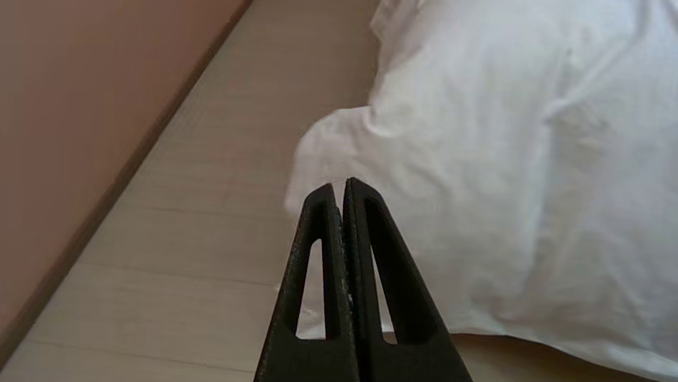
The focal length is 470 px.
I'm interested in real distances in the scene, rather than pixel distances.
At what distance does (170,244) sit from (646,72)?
875 millimetres

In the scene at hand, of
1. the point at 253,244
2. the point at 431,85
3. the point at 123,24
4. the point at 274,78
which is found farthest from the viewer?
the point at 274,78

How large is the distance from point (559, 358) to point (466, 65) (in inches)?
22.87

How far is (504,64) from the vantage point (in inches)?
21.14

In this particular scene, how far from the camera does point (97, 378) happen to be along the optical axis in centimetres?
74.7

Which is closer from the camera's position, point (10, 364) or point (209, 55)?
point (10, 364)

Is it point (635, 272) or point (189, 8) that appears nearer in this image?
point (635, 272)

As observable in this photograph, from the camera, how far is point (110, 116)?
1.068m

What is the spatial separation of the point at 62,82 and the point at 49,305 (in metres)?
0.432

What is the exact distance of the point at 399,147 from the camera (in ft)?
1.778

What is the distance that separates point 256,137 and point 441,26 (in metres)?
0.879

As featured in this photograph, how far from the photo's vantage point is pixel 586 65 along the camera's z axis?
0.537 m

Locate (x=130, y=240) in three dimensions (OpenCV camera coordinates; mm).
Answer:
(-461, 109, 1004)

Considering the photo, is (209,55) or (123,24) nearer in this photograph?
(123,24)

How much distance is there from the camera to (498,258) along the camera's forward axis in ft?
2.011

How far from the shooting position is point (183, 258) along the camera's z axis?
3.190ft

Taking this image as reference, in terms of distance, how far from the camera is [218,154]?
1294 mm

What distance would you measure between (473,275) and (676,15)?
358 millimetres

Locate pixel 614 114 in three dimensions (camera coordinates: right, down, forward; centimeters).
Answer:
(29.8, -8.2, 54.2)

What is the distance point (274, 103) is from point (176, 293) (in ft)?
2.652

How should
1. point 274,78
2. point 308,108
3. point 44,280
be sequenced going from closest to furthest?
1. point 44,280
2. point 308,108
3. point 274,78

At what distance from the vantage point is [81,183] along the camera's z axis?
3.173 ft

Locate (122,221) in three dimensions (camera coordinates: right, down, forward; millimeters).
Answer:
(-500, 70, 1048)
